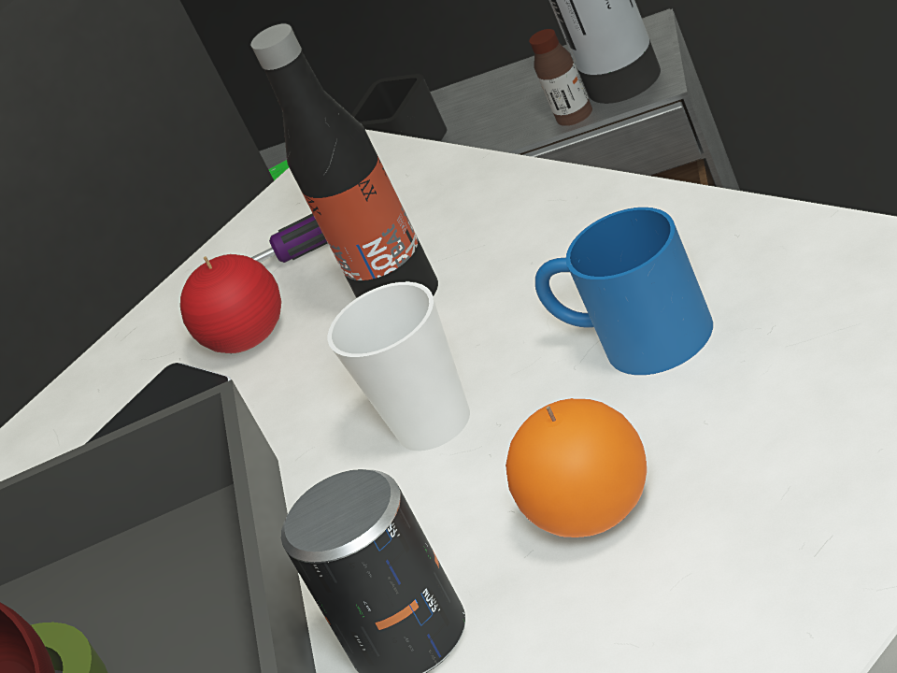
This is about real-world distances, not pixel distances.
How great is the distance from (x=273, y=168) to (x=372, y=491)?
1.337 m

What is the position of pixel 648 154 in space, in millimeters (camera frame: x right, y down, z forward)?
(226, -205, 2376)

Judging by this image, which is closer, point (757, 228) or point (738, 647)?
point (738, 647)

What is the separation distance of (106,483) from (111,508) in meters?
0.022

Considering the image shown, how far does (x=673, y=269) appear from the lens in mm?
1338

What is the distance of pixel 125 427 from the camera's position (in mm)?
1420

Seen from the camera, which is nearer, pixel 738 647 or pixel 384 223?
pixel 738 647

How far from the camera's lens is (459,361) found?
4.811 feet

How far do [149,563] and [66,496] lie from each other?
0.074 metres

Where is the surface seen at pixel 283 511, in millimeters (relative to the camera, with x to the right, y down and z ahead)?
(-109, 116, 1393)

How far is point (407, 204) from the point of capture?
1660 mm

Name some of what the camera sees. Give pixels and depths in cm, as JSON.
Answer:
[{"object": "cup", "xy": [405, 368], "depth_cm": 135.2}, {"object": "can", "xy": [374, 573], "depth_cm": 118.3}]

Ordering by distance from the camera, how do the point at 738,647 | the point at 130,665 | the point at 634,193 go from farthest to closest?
1. the point at 634,193
2. the point at 130,665
3. the point at 738,647

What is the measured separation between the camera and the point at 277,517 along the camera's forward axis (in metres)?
1.365

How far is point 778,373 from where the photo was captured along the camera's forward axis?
1.323m

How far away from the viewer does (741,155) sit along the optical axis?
298.7 cm

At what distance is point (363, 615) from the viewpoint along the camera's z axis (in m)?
1.198

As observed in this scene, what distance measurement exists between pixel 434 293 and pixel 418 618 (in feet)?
1.271
